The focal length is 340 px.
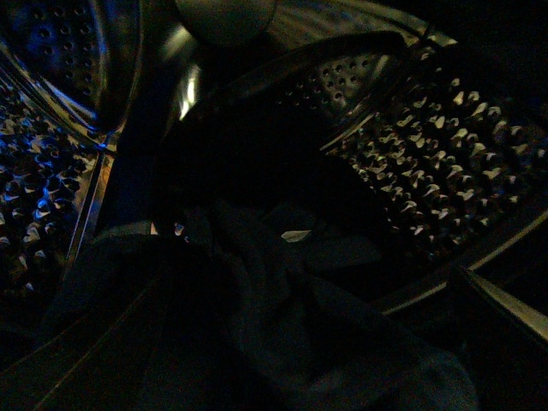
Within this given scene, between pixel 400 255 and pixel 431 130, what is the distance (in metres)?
0.166

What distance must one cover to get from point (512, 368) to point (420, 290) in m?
0.172

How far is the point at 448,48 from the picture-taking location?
418mm

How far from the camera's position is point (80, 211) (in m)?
0.373

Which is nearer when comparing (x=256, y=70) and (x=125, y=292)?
(x=125, y=292)

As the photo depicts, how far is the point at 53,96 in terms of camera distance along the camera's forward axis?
0.403m

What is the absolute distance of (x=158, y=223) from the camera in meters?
0.387

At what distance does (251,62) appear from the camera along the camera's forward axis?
0.443 meters

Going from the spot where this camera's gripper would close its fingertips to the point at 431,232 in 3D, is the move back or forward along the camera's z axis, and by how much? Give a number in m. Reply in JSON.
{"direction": "forward", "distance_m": 0.263}

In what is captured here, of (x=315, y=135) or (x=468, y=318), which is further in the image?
(x=315, y=135)

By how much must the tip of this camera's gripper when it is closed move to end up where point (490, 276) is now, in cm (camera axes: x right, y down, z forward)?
(12.9, 2.4, 11.6)

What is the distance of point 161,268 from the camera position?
0.093 m

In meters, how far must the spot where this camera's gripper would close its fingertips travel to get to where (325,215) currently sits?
0.312

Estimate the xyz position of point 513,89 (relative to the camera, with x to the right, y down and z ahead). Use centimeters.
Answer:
(23.5, -11.9, 33.3)

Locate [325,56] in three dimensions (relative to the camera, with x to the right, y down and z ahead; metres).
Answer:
(0.071, -0.211, 0.465)

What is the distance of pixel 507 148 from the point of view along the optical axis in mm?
328

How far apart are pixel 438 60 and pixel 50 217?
488 mm

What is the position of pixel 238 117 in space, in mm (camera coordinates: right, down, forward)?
(-49, -127, 468)

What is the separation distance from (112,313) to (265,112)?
44.2 cm

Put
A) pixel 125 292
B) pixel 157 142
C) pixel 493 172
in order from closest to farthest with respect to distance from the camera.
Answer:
pixel 125 292 < pixel 493 172 < pixel 157 142

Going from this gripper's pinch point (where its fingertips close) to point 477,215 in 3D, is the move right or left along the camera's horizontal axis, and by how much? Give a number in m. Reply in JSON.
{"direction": "right", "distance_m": 0.190}

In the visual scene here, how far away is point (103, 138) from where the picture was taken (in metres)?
0.455

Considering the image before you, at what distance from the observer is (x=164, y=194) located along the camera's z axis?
1.386ft

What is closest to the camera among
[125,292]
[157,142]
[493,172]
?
[125,292]

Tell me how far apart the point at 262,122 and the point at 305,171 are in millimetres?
94

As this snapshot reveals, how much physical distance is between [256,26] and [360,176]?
230mm
